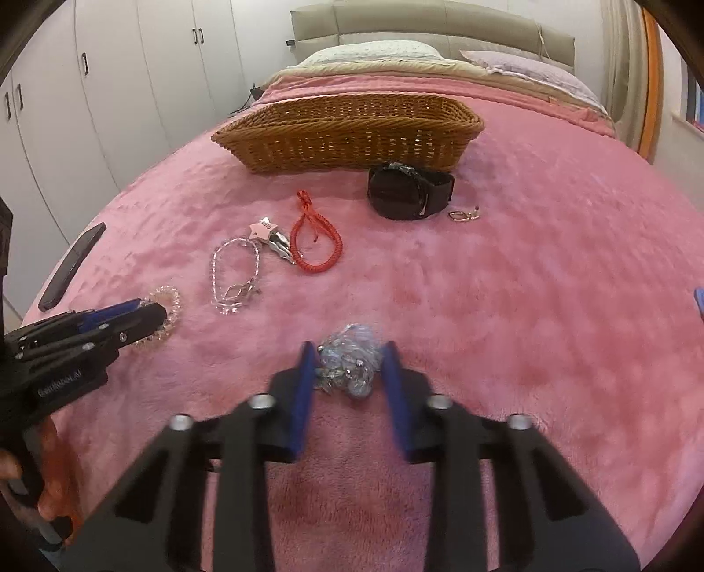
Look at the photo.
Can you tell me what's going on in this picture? A gripper is closing around a clear beaded item on a pink-covered bed, with bracelets, a black watch and a wicker basket nearby.
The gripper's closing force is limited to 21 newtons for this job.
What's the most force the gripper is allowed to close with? The gripper may close with at most 21 newtons.
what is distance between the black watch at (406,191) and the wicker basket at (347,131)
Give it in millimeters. 89 mm
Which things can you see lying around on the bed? Basket, bracelets, black watch, star-shaped item, pillows
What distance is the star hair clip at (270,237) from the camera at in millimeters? 190 mm
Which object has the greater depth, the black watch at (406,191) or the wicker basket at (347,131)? the wicker basket
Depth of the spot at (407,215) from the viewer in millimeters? 191 mm
